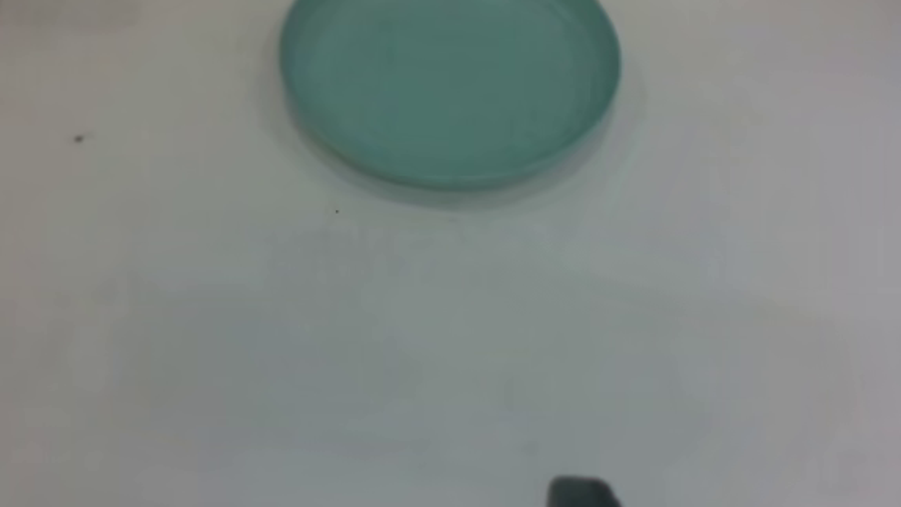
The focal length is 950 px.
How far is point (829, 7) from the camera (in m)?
0.62
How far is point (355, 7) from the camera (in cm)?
60.5
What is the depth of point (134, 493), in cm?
44.9
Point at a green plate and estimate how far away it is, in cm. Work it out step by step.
Pixel: (449, 62)
Endpoints: (281, 62), (619, 62)
Span in the image = 619 − 281 = 338 px
Actual span ≈ 20.1 cm
Distance from the camera = focal length × actual span ÷ span in the image = 950 × 20.1 ÷ 338 = 56.5 cm
